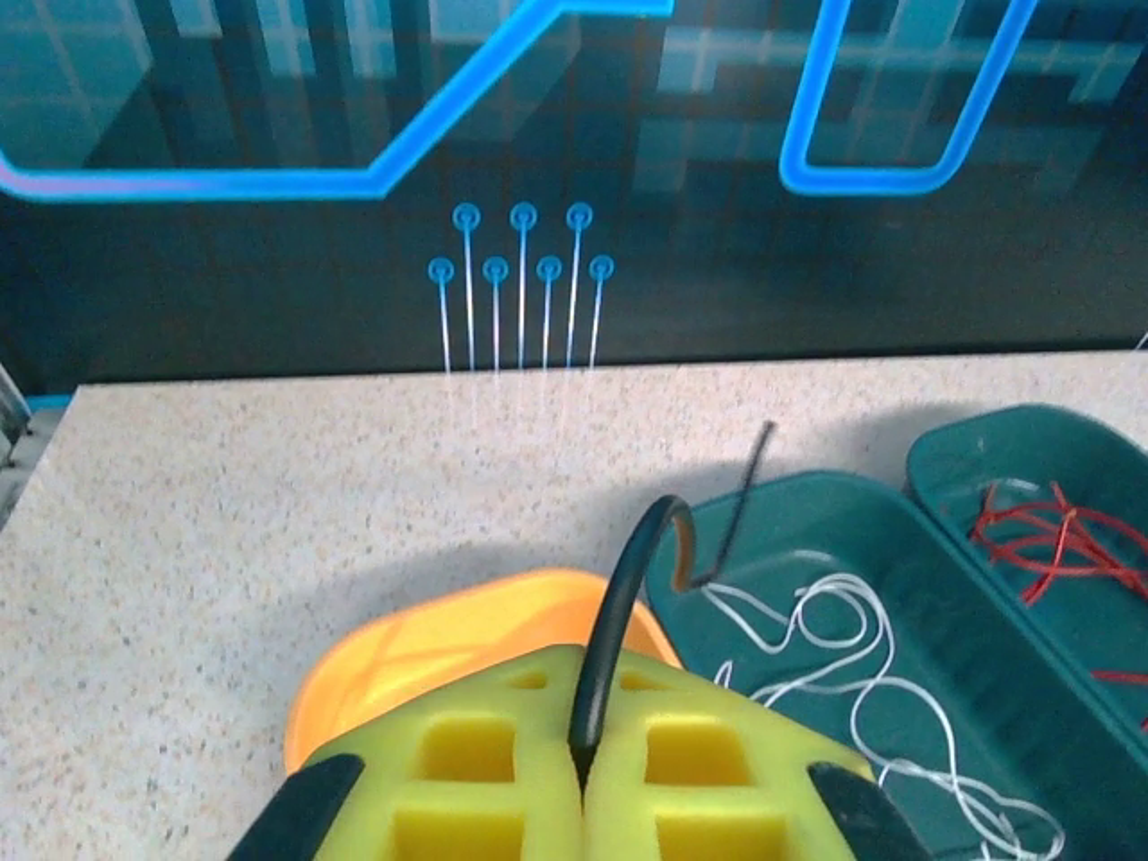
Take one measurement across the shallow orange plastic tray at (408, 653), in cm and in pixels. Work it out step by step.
Physical span ≈ 14.4 cm
Opposite edges: (290, 715), (600, 578)
Span in the image = sqrt((600 - 290)^2 + (715 - 578)^2) = 339 px
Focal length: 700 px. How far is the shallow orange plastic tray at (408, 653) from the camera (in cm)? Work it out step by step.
Distance from the camera = focal length * physical span / span in the image = 700 * 14.4 / 339 = 29.7 cm
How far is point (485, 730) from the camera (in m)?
0.070
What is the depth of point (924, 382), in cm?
55.9
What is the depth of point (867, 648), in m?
0.382
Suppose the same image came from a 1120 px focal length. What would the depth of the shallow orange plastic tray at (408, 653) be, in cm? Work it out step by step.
Distance from the camera = focal length * physical span / span in the image = 1120 * 14.4 / 339 = 47.6 cm
